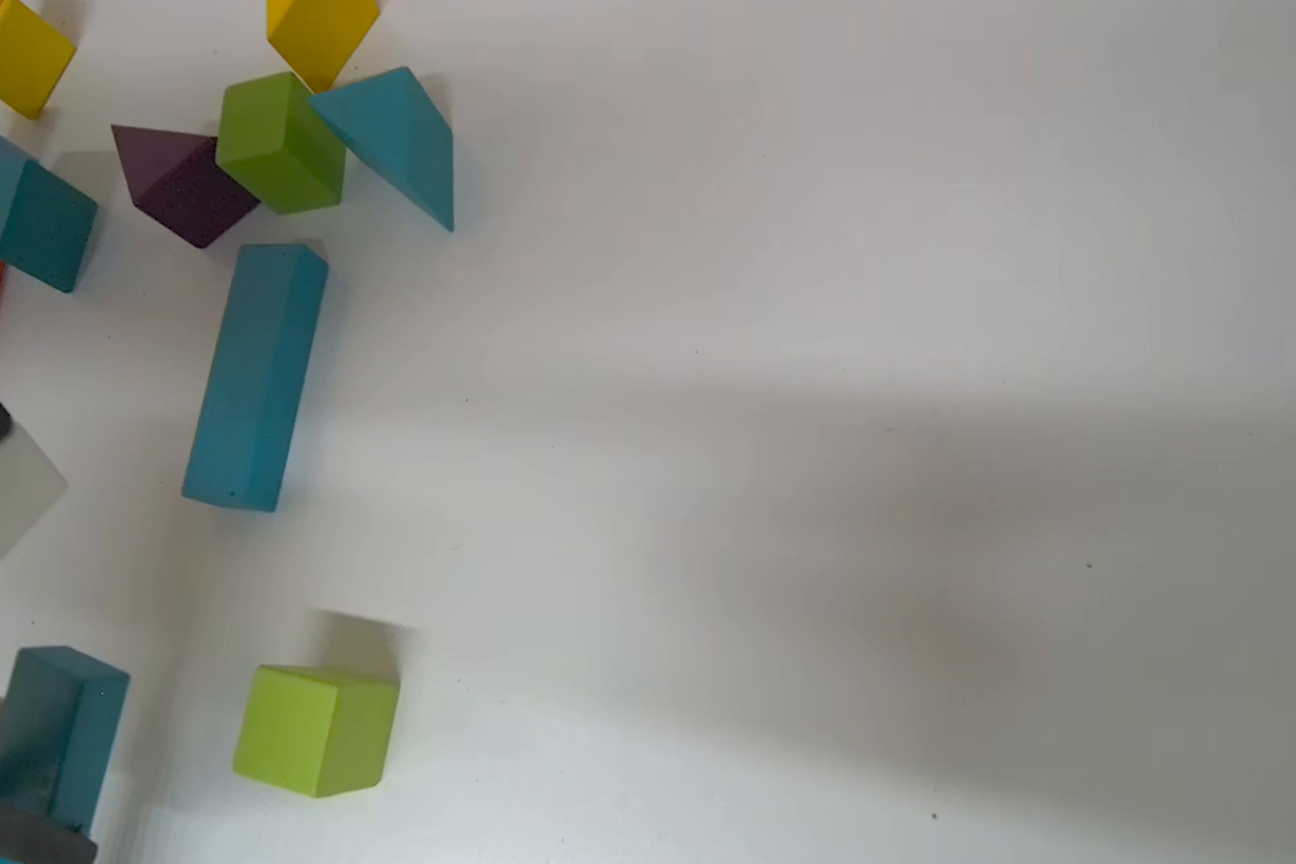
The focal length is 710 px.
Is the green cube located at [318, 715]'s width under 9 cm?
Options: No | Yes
Yes
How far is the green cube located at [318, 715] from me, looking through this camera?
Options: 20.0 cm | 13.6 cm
20.0 cm
